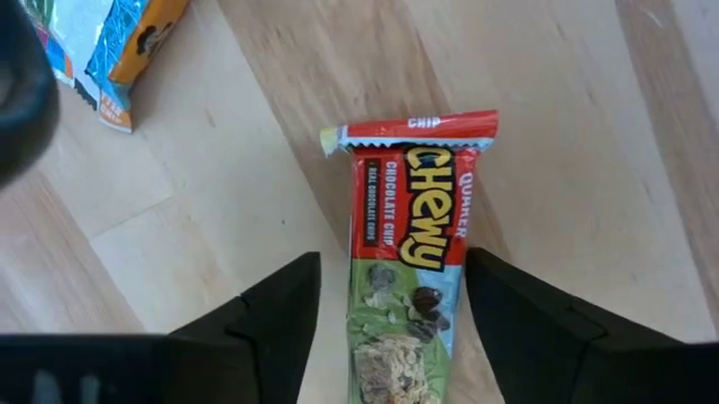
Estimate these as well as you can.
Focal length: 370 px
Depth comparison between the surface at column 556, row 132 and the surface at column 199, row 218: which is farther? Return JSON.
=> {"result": "surface at column 199, row 218"}
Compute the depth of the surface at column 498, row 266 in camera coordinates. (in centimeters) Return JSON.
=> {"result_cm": 9.1}
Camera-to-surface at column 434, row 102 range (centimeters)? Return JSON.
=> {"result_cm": 9.3}
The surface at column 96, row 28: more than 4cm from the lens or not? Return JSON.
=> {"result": true}
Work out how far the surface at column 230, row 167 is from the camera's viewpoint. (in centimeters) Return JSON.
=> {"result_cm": 10.9}
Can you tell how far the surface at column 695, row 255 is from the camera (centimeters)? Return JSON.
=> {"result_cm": 9.4}
